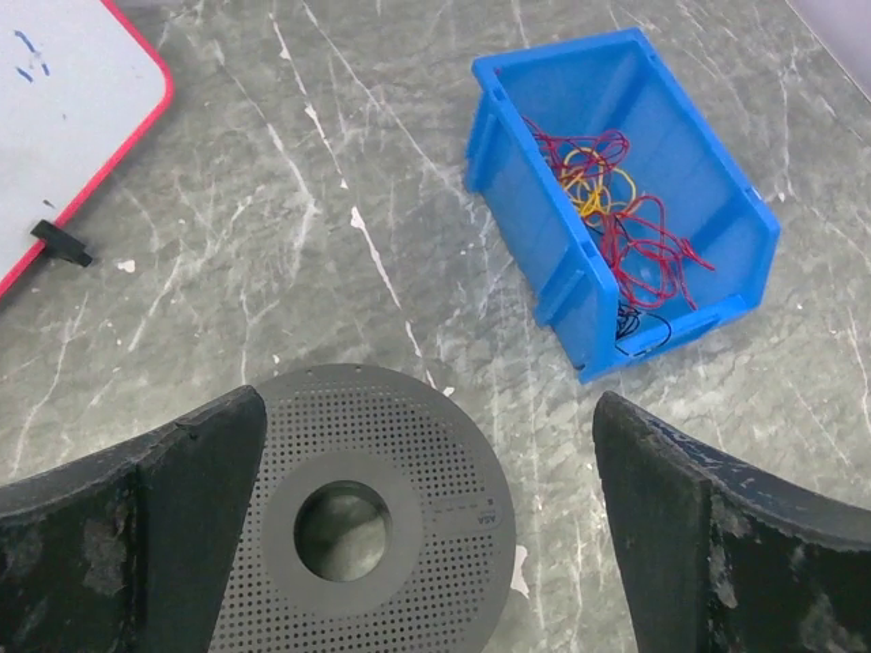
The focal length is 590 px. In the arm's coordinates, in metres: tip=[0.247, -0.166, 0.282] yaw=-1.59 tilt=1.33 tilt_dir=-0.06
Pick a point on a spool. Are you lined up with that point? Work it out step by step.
Spool: pixel (374, 442)
Where the gripper would land if lowered vertically: (372, 528)
Error right in the picture ≈ -0.005 m
Error up in the picture ≈ 0.042 m
Picture right, in the arm's axes = (cos(yaw), sin(yaw)) = (cos(-1.59), sin(-1.59)) = (-0.019, -1.000)
Picture up, in the arm's axes = (-sin(yaw), cos(yaw)) = (1.000, -0.019)
Move = error right × picture right + error up × picture up = -0.005 × (-0.019, -1.000) + 0.042 × (1.000, -0.019) = (0.042, 0.004) m
Target = tip + move = (0.247, -0.166) + (0.042, 0.004) = (0.289, -0.162) m
Length of the move = √(0.042² + 0.004²) = 0.042 m
Lined up (within 0.02 m)? 0.042 ≥ 0.02, so no
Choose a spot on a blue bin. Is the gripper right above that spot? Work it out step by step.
Blue bin: pixel (591, 85)
Where the gripper would land if lowered vertically: (372, 528)
Error right in the picture ≈ 0.152 m
Error up in the picture ≈ 0.350 m
Picture right, in the arm's axes = (cos(yaw), sin(yaw)) = (cos(-1.59), sin(-1.59)) = (-0.019, -1.000)
Picture up, in the arm's axes = (-sin(yaw), cos(yaw)) = (1.000, -0.019)
Move = error right × picture right + error up × picture up = 0.152 × (-0.019, -1.000) + 0.350 × (1.000, -0.019) = (0.347, -0.159) m
Target = tip + move = (0.247, -0.166) + (0.347, -0.159) = (0.594, -0.325) m
Length of the move = √(0.347² + (-0.159)²) = 0.382 m
Lined up (within 0.02 m)? 0.382 ≥ 0.02, so no
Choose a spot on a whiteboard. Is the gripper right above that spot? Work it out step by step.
Whiteboard: pixel (26, 85)
Where the gripper would land if lowered vertically: (372, 528)
Error right in the picture ≈ -0.253 m
Error up in the picture ≈ 0.260 m
Picture right, in the arm's axes = (cos(yaw), sin(yaw)) = (cos(-1.59), sin(-1.59)) = (-0.019, -1.000)
Picture up, in the arm's axes = (-sin(yaw), cos(yaw)) = (1.000, -0.019)
Move = error right × picture right + error up × picture up = -0.253 × (-0.019, -1.000) + 0.260 × (1.000, -0.019) = (0.265, 0.248) m
Target = tip + move = (0.247, -0.166) + (0.265, 0.248) = (0.512, 0.082) m
Length of the move = √(0.265² + 0.248²) = 0.363 m
Lined up (within 0.02 m)? 0.363 ≥ 0.02, so no
